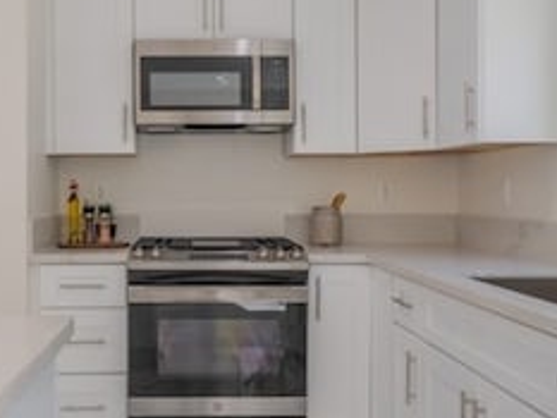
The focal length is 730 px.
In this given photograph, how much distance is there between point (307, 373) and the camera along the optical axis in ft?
9.98

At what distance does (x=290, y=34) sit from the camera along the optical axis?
337 cm

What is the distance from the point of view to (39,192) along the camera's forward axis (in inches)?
124

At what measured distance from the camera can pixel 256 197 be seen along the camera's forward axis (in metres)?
3.65

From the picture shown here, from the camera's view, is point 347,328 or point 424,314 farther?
point 347,328

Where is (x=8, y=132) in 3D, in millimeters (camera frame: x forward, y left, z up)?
(2906, 1122, 316)

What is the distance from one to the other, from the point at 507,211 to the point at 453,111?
1.69 ft

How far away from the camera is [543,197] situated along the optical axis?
9.48ft

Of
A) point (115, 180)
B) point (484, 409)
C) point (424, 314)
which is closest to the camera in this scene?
point (484, 409)

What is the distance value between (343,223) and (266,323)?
0.90 meters

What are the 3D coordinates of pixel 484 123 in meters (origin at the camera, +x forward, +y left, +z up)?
(2.75, -0.74, 0.32)

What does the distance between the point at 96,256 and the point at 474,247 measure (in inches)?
67.6

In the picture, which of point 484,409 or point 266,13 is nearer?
point 484,409

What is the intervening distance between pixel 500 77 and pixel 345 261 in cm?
95

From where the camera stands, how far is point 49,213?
10.9ft

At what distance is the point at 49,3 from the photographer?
323 cm

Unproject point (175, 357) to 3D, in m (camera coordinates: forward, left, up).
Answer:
(2.95, 0.43, -0.61)

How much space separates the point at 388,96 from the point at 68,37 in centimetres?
148

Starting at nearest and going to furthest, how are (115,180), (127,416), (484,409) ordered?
(484,409), (127,416), (115,180)

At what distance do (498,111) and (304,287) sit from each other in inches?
39.8

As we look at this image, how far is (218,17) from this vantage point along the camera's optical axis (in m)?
3.32

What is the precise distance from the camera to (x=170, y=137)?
3.59 metres

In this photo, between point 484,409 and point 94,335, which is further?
point 94,335
